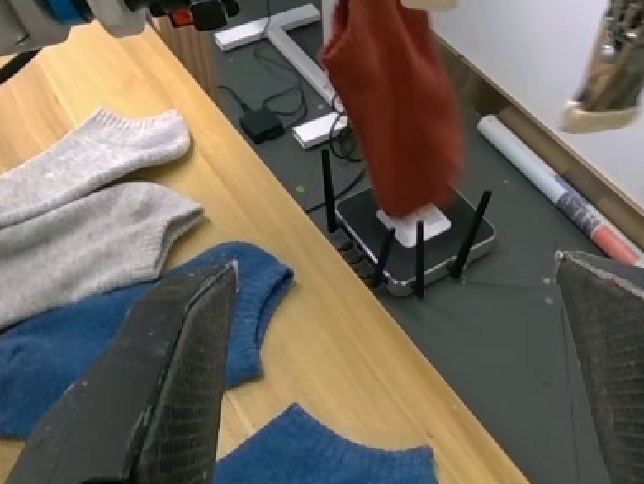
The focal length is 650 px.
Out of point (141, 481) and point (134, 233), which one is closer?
point (141, 481)

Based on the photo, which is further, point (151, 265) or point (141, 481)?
point (151, 265)

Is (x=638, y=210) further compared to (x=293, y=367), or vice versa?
(x=638, y=210)

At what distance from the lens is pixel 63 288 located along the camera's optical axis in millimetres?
394

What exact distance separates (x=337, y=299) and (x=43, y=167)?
0.243m

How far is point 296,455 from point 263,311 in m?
0.090

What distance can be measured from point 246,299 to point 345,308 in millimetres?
58

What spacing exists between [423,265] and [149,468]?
3.527 ft

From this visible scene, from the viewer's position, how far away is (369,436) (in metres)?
0.333

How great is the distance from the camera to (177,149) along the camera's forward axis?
1.536 feet

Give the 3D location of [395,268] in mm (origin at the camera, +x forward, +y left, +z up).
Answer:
(1168, -132, -48)

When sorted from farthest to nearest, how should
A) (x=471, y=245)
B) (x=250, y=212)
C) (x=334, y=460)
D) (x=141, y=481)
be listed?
(x=471, y=245) > (x=250, y=212) > (x=334, y=460) > (x=141, y=481)

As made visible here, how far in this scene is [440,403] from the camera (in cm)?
34.3

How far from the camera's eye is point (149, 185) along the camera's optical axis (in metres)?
0.444

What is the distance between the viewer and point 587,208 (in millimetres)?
1214

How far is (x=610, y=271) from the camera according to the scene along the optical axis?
0.090 m

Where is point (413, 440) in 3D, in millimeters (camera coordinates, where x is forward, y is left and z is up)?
(331, -46, -100)

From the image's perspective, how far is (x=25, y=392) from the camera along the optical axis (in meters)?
0.344

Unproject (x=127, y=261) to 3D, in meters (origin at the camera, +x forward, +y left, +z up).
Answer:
(0.404, 0.120, -0.012)

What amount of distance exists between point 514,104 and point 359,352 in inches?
44.89

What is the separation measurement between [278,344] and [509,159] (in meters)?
1.115

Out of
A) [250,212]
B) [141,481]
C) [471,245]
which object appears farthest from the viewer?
[471,245]

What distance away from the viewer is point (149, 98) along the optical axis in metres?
0.529
